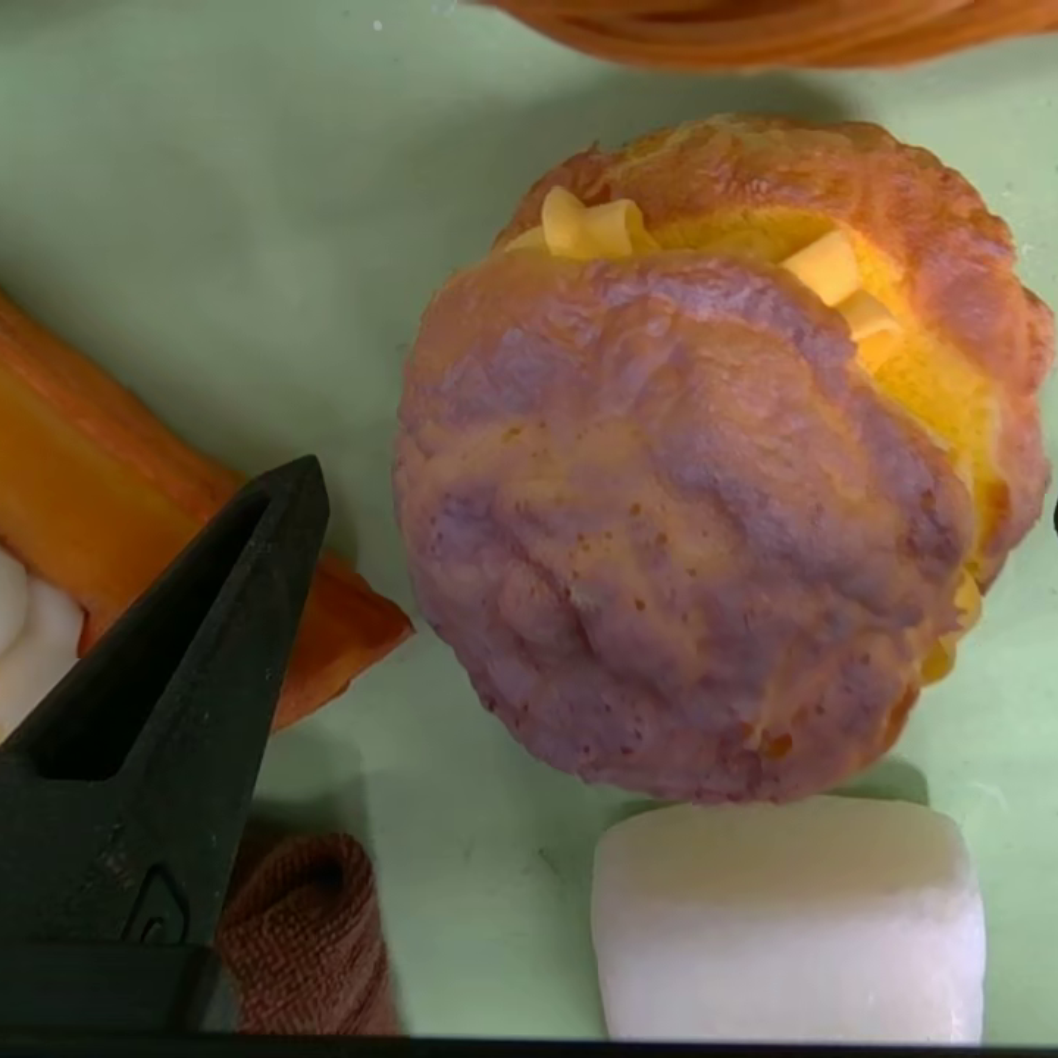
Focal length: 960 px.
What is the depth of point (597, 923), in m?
0.150
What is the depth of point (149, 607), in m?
0.089
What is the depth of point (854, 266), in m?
0.083
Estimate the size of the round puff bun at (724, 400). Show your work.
Real size ≈ 6.6 cm
Endpoints: (703, 801), (739, 116)
Apparent size = √((739 − 703)² + (801 − 116)²) = 686 px
